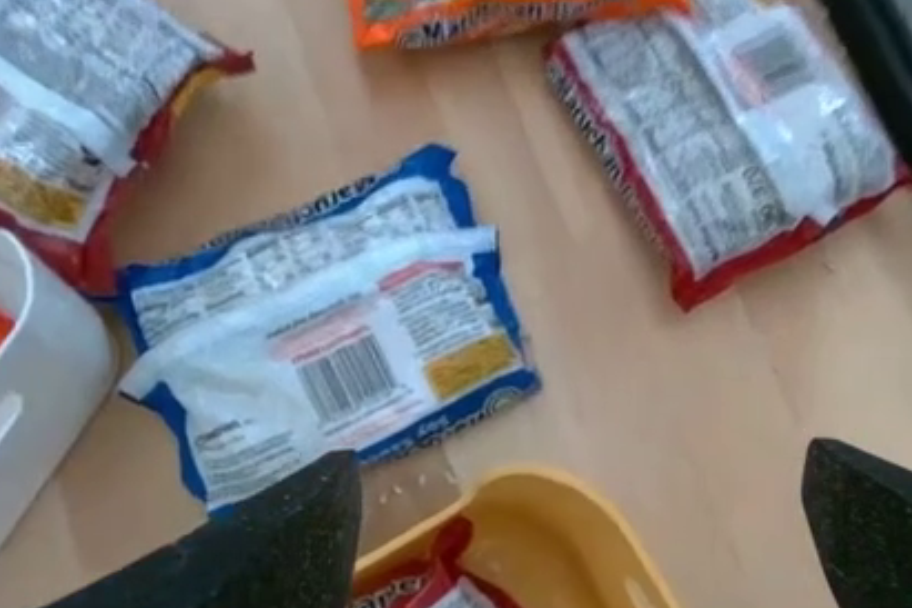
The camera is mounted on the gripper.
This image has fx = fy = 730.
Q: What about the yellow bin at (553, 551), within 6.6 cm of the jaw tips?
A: No.
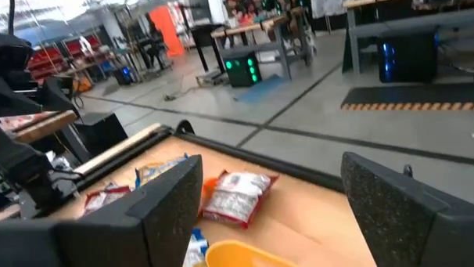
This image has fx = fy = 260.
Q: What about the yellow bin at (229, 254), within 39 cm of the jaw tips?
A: Yes.
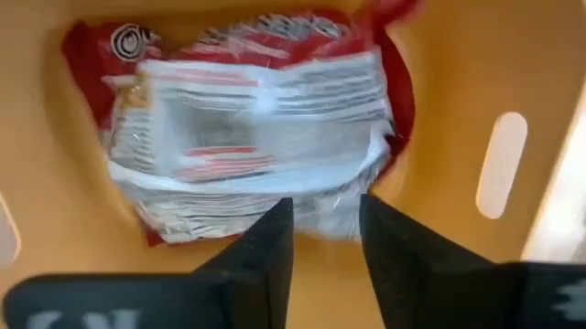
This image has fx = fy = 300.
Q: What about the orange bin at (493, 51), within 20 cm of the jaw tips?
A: Yes.
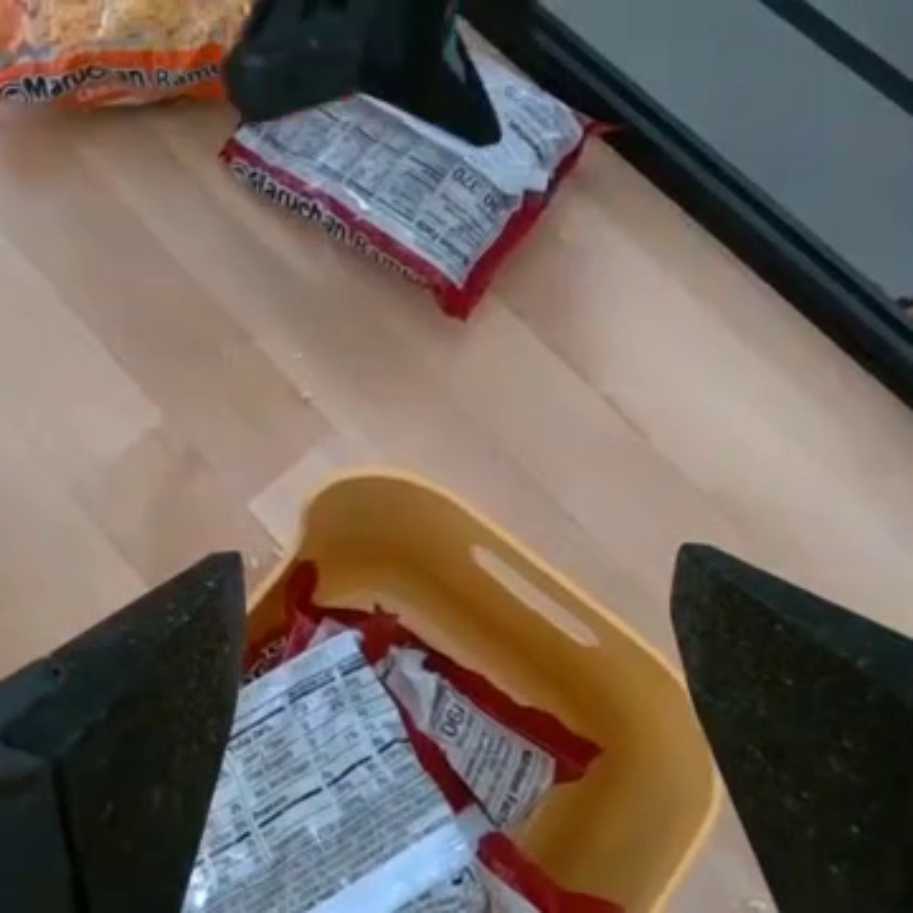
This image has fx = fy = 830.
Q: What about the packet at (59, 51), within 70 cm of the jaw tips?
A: Yes.
